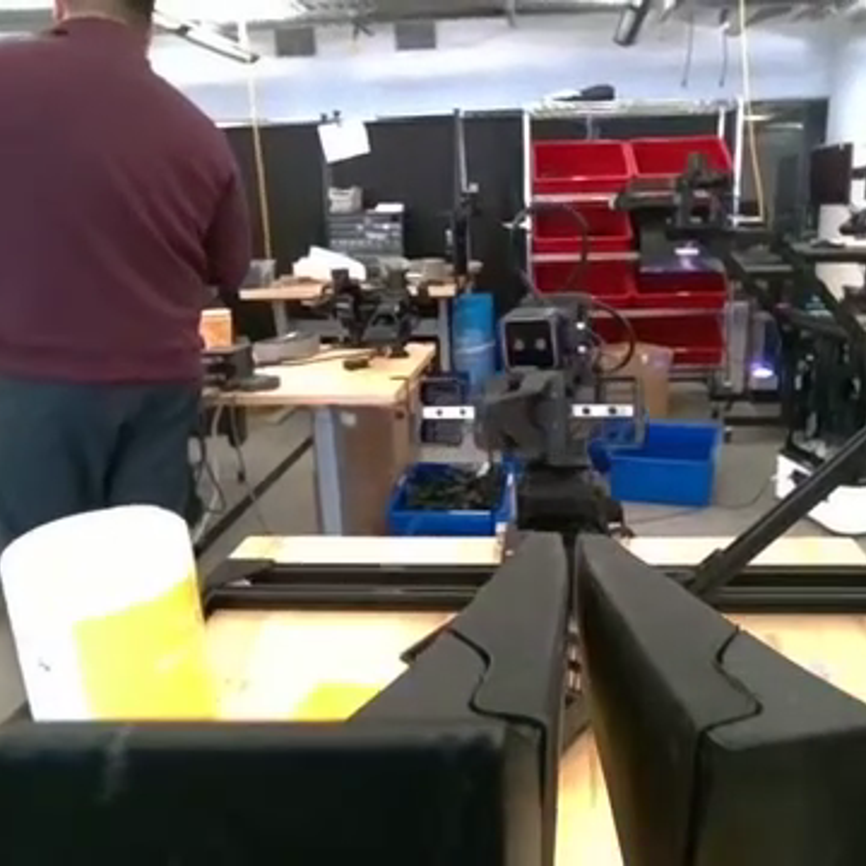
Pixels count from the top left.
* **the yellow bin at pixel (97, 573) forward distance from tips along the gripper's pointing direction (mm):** 295
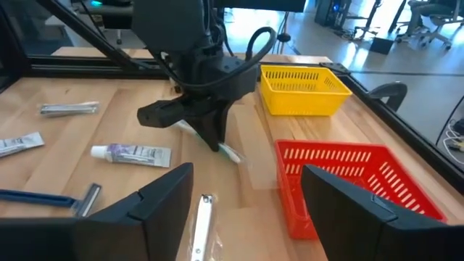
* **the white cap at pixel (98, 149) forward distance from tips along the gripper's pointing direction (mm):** 186
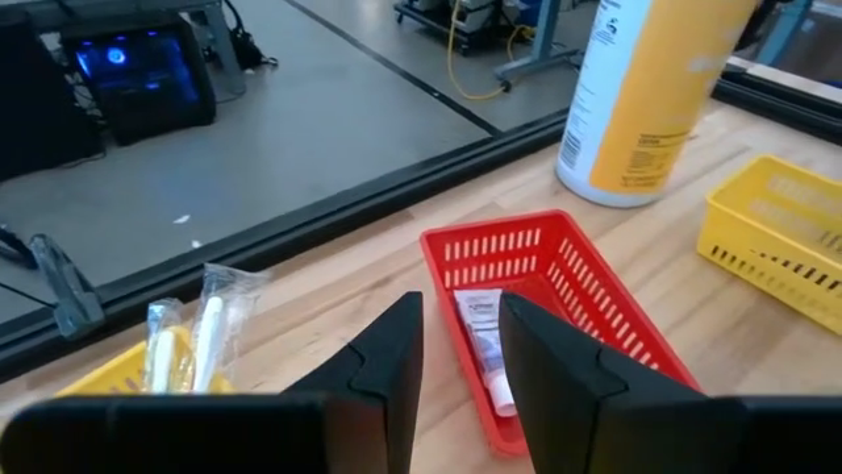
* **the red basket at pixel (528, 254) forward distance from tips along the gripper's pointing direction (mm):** 205
